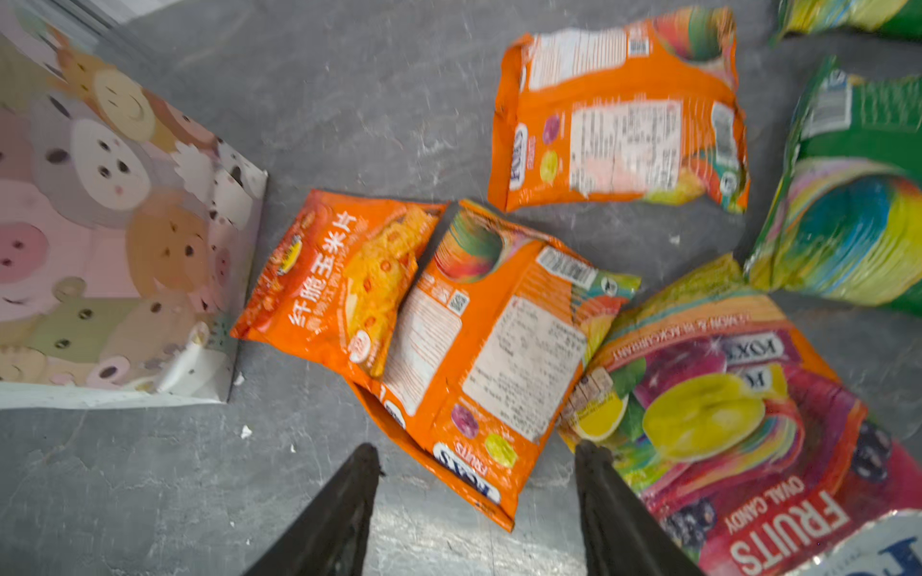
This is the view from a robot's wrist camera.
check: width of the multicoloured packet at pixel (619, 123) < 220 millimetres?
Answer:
yes
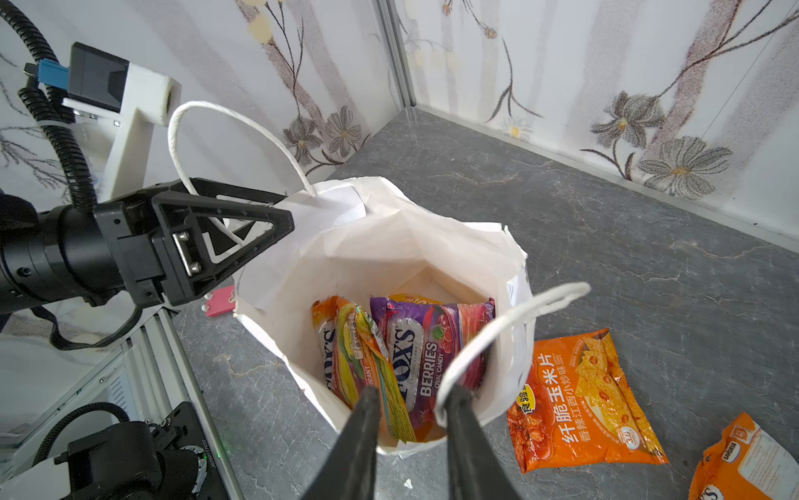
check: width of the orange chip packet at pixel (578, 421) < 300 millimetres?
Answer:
yes
